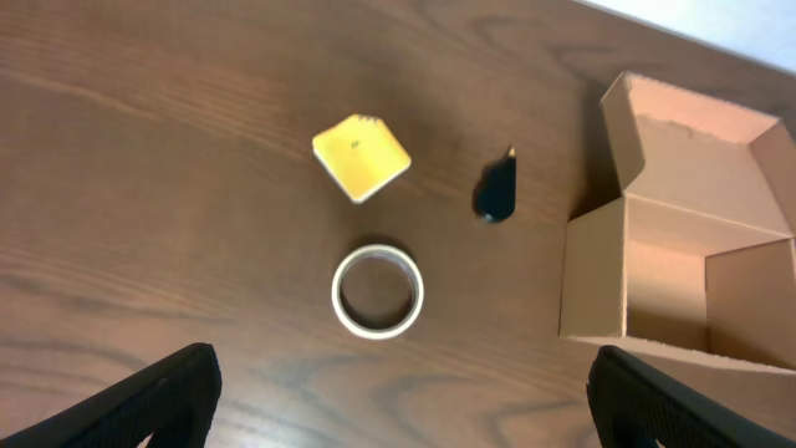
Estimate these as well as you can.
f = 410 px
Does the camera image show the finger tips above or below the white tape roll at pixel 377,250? The finger tips appear below the white tape roll at pixel 377,250 in the camera image.
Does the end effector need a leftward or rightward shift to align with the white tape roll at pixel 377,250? Left, no doubt.
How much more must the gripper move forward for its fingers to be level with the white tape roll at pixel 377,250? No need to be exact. About 29cm along the axis.
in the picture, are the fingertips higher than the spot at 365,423 Yes.
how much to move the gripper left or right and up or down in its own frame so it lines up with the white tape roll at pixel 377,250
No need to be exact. The gripper should go 2cm to the left and 13cm down.
